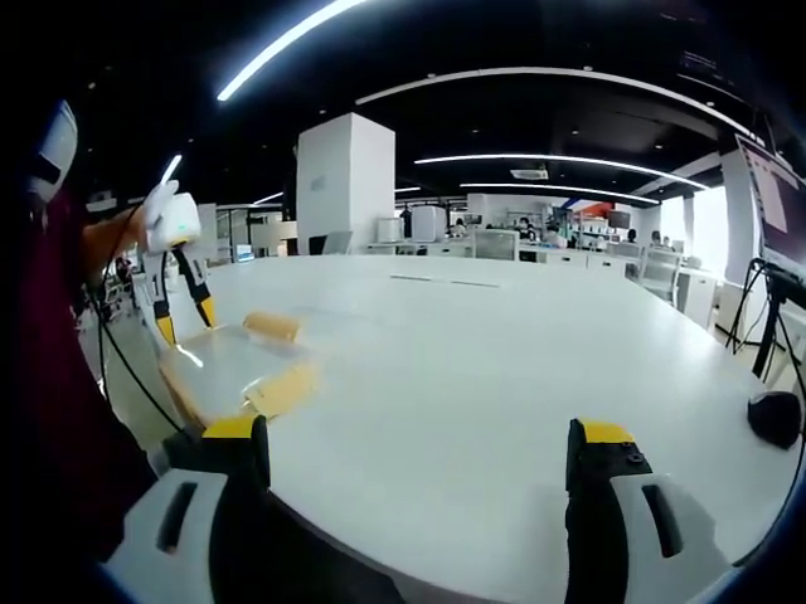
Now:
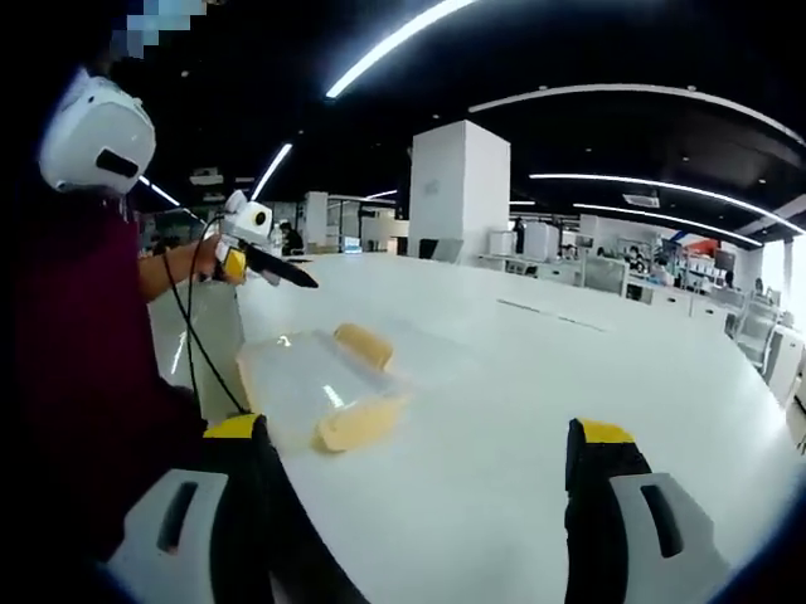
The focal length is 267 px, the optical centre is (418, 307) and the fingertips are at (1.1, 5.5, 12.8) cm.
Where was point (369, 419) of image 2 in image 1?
[291, 386]
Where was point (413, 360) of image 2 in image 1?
[322, 334]
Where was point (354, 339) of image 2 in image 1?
[263, 324]
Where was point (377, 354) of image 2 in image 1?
[285, 332]
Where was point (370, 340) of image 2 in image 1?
[278, 322]
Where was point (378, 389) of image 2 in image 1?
[293, 361]
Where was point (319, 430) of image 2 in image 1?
[248, 399]
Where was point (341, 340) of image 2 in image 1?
[251, 327]
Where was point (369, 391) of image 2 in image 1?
[286, 364]
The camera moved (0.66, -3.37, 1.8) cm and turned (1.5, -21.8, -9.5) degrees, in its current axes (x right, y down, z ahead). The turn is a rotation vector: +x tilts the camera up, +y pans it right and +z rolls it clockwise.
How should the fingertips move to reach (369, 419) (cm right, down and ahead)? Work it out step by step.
Same point in image 1: (291, 386)
Lens distortion: too large to triangulate
Estimated depth ≈ 19.6 cm
Right of the camera ≈ -3.9 cm
Down from the camera ≈ 8.9 cm
Offset = (right, down, depth) − fingertips = (-3.9, 8.9, 19.6) − (1.1, 5.5, 12.8) = (-5.0, 3.4, 6.8) cm
Between the fingers? no
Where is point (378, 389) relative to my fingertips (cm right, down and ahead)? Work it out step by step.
Same point in image 1: (293, 361)
Lens distortion: small
Corrected for the turn = (293, 361) rotated by (-1.5, 21.8, 9.5) degrees = (395, 351)
Disparity in y = 351 − 389 = -38 px
Pixels from centre = 351 − 307 = 44 px
Depth = (focal length × move down − pixels from centre × move ahead) / disparity = (267 × (-3.37) − 44 × 1.8) / (-38) = (-899.79 − 79.2) / (-38) = -978.99 / (-38) = 25.8 cm
Right of the camera ≈ -4.0 cm
Down from the camera ≈ 8.3 cm
Offset = (right, down, depth) − fingertips = (-4.0, 8.3, 25.8) − (1.1, 5.5, 12.8) = (-5.1, 2.8, 13.0) cm
Between the fingers? no
